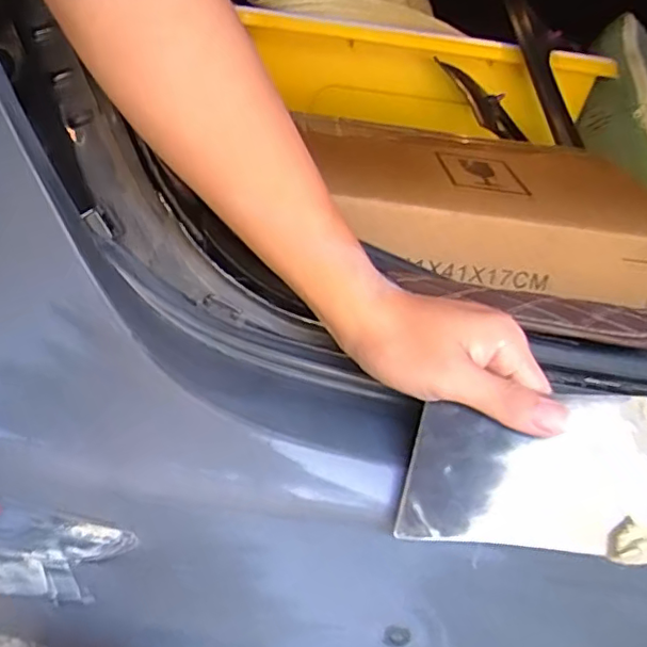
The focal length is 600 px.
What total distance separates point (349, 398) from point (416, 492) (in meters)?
0.08

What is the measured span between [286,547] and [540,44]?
750mm

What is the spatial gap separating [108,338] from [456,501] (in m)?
0.21

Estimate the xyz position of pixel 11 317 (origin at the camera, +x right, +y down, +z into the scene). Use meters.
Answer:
(-0.182, -0.004, 0.335)

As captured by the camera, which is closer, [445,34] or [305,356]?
[305,356]

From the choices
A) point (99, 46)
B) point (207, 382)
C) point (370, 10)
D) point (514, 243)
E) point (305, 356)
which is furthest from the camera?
point (370, 10)

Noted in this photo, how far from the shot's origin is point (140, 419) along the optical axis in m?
0.34

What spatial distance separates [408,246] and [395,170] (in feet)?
0.30

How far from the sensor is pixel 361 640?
0.37 meters

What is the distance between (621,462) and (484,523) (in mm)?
74

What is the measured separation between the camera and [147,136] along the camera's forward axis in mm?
307

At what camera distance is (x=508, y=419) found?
32.3cm

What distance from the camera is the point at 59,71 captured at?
1.161 ft

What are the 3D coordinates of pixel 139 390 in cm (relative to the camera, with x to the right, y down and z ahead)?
(-10.6, 3.7, 33.9)

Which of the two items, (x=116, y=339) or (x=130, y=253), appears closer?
(x=116, y=339)

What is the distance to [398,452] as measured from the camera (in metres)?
0.35

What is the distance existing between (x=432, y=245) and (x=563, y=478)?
26.2cm

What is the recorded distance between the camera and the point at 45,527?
34.5 cm

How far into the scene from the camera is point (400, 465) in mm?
349

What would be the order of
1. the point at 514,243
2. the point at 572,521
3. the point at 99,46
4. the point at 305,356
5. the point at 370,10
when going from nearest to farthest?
the point at 99,46 < the point at 572,521 < the point at 305,356 < the point at 514,243 < the point at 370,10

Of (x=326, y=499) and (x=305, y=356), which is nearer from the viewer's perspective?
(x=326, y=499)

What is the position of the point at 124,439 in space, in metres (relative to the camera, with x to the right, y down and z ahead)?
(-0.112, 0.064, 0.336)

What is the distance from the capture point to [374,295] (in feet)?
1.13
